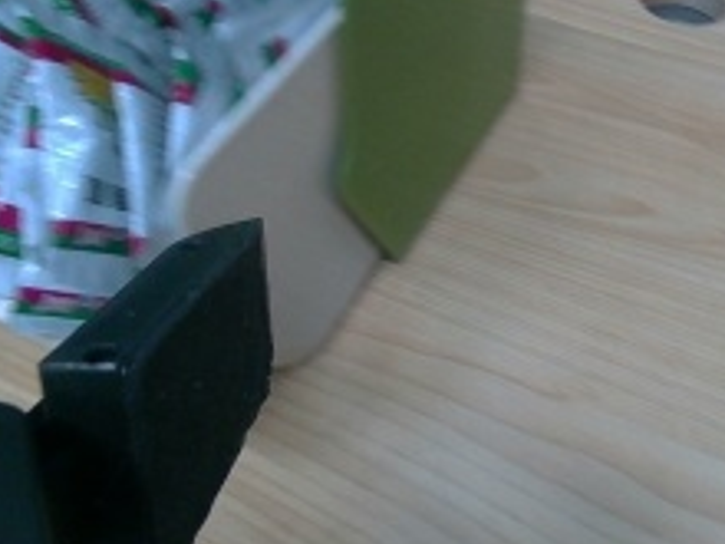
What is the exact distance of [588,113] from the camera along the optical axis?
0.318m

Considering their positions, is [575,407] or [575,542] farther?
[575,407]

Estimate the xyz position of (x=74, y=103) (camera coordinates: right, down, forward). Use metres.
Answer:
(-0.073, -0.044, 0.194)

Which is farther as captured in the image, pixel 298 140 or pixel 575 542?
pixel 575 542

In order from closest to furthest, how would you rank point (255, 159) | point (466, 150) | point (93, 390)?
point (93, 390) < point (255, 159) < point (466, 150)

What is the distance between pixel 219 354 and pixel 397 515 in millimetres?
146

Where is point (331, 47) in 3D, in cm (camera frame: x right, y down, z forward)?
(-0.7, -5.6, 17.8)

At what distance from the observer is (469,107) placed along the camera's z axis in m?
0.278

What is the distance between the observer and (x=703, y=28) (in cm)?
35.4

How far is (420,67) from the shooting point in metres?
0.222

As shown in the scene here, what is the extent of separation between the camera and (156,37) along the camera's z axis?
0.222m

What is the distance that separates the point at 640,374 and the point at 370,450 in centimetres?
9.3

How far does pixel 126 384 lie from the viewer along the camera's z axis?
6.8cm

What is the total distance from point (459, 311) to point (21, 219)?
139 mm

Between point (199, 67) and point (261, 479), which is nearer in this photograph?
point (199, 67)

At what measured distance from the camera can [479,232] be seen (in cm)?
27.9

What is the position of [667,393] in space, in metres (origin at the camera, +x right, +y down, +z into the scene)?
(0.101, 0.041, 0.228)

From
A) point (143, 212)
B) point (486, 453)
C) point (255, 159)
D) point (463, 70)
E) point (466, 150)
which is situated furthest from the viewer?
point (466, 150)

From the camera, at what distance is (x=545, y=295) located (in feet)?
0.845

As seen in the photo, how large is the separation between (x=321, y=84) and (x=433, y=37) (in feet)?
0.200

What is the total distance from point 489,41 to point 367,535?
0.600ft

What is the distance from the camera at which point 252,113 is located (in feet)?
0.524

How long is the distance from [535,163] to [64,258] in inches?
7.43
